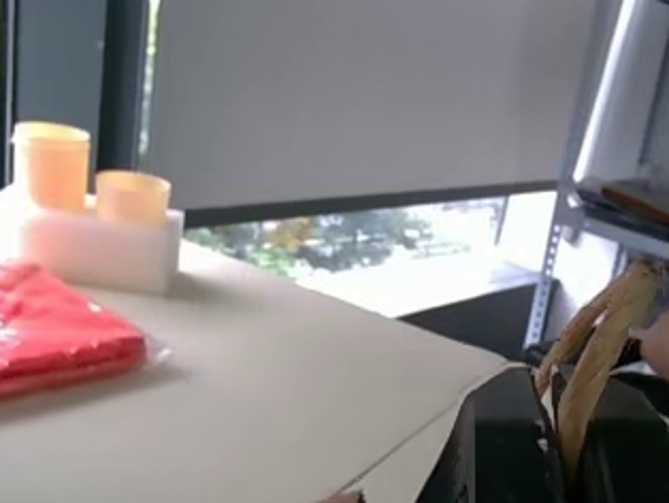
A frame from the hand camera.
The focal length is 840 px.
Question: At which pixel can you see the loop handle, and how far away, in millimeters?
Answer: <597, 344>, 78mm

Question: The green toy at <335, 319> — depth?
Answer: Not in this picture.

